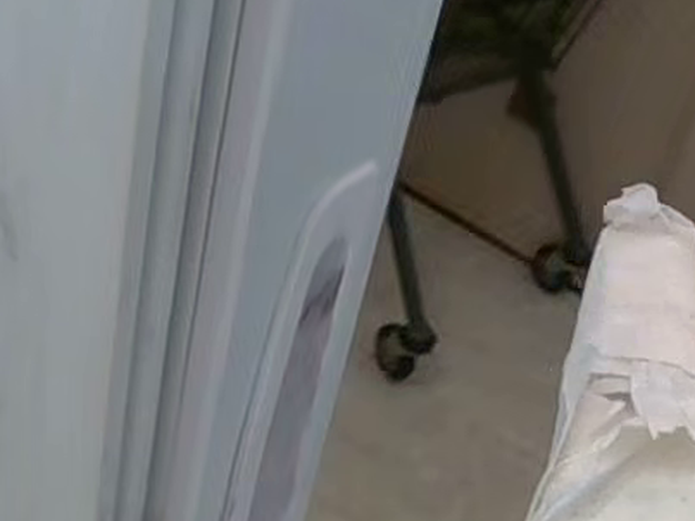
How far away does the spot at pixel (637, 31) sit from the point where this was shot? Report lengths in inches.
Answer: 73.2in
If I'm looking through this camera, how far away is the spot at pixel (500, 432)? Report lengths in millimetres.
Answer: 1921mm
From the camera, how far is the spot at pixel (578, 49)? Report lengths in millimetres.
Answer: 1949mm
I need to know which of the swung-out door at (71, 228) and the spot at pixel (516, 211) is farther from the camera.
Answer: the spot at pixel (516, 211)
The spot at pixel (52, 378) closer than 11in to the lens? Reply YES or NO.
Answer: YES
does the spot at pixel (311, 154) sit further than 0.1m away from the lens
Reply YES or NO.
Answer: YES
